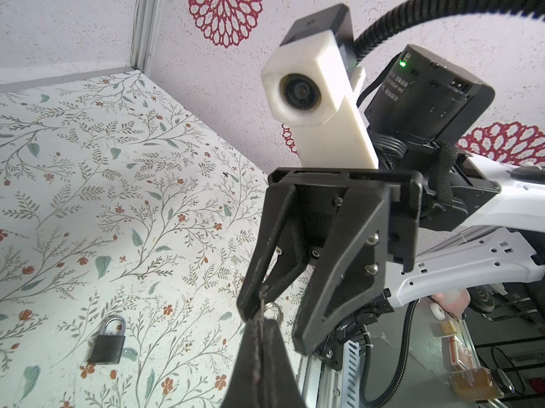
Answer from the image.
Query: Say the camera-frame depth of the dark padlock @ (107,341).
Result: 27.8 cm
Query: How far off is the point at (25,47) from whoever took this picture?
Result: 42.4 cm
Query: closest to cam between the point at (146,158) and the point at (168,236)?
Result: the point at (168,236)
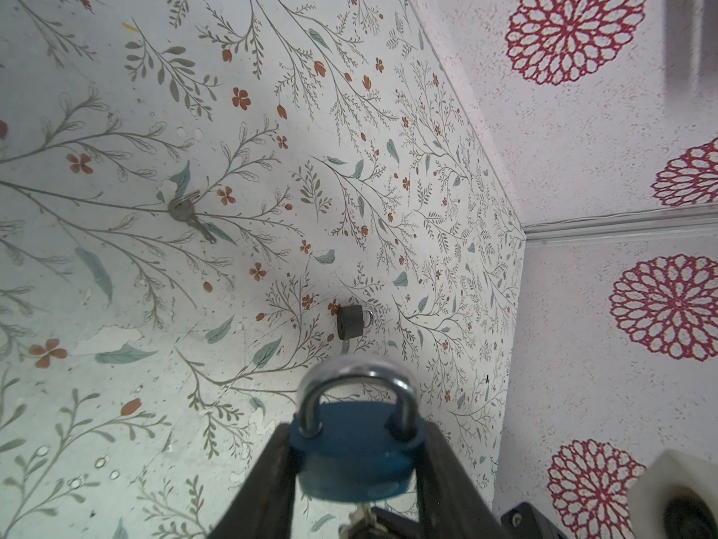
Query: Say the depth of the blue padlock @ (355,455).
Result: 8.1 cm
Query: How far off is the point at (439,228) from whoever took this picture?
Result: 48.0 cm
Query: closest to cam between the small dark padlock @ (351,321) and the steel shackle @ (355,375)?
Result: the steel shackle
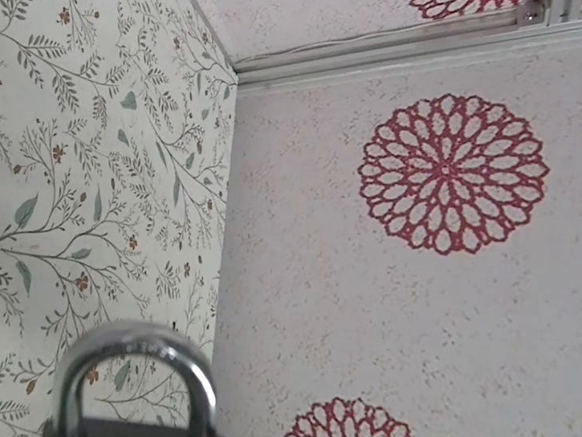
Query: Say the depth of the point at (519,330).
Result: 69.1 cm
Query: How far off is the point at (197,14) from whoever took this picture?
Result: 69.5 cm
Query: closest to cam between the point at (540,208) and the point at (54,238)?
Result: the point at (54,238)
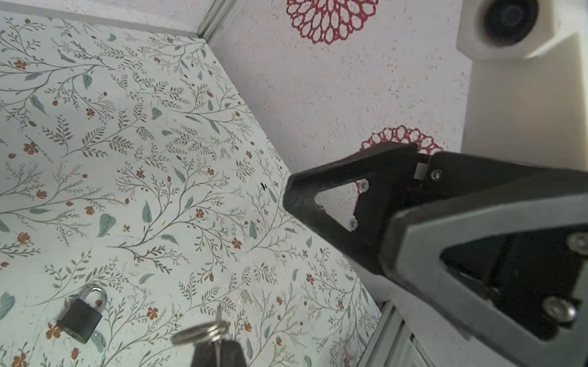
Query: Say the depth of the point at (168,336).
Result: 35.7 cm
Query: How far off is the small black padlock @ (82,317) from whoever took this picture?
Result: 28.7 cm
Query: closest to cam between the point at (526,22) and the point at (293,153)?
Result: the point at (526,22)
